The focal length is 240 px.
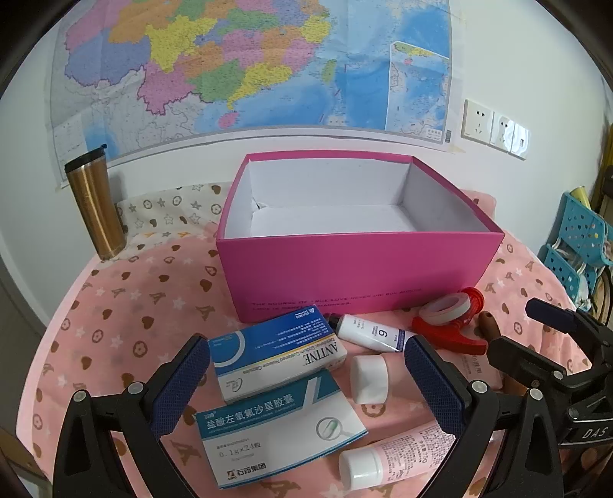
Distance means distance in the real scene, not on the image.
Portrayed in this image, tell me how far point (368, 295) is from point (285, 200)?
24.5cm

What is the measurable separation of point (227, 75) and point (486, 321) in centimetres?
50.7

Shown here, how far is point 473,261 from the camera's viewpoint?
0.21m

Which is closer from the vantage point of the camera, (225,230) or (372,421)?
(372,421)

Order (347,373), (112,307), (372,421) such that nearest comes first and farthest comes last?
(372,421) → (347,373) → (112,307)

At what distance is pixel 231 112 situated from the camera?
1.037 ft

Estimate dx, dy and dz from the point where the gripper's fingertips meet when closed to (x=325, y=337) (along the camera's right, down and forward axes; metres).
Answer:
(0.016, 0.027, 0.073)

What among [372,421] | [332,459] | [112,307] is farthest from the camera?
[112,307]

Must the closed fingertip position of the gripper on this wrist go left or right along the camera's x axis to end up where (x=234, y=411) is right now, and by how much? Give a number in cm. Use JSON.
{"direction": "left", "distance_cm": 5.4}

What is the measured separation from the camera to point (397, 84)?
29.3 cm

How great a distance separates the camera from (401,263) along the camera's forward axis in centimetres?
19.8

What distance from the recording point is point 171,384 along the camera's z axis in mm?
67

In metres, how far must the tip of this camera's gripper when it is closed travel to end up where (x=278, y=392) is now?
0.07

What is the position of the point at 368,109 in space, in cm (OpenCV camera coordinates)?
(10.4, -27.1, 32.7)

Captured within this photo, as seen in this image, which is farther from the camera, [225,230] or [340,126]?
[340,126]

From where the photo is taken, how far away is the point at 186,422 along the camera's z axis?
147mm

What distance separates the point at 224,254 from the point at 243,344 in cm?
8.4

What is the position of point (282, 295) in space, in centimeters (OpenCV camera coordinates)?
(-2.3, 2.5, 21.1)

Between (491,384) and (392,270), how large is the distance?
0.17 metres

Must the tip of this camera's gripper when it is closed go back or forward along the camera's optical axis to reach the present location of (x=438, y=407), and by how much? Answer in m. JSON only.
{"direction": "back", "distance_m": 0.062}

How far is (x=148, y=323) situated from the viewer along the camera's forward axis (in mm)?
223

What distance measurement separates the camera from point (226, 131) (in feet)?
1.11

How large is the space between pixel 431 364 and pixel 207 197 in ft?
1.34

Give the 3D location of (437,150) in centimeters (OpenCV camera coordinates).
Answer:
(25.8, -23.4, 37.5)

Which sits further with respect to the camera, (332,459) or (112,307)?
(112,307)

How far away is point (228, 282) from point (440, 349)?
0.21 metres

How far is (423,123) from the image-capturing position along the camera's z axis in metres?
0.34
